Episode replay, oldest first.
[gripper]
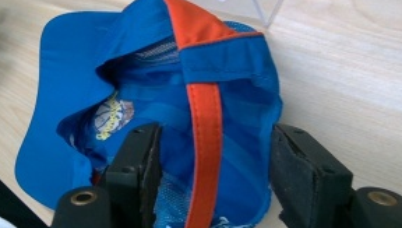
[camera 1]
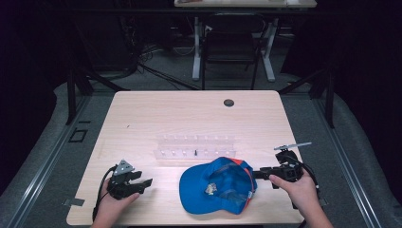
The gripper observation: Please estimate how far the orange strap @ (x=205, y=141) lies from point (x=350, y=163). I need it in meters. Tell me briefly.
Best guess: 0.095 m.

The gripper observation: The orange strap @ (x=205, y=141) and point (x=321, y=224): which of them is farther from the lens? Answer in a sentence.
The orange strap @ (x=205, y=141) is the farther one.

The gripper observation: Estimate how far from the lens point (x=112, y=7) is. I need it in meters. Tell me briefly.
Depth: 0.307 m.

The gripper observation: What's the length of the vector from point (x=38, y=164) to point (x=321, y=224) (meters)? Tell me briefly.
About 0.263 m apart.

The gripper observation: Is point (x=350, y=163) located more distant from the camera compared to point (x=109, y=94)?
No

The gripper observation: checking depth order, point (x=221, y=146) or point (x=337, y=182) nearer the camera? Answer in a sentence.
Point (x=337, y=182) is closer.

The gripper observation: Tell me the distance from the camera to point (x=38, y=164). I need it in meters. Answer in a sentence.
Point (x=38, y=164) sits about 0.268 m away.

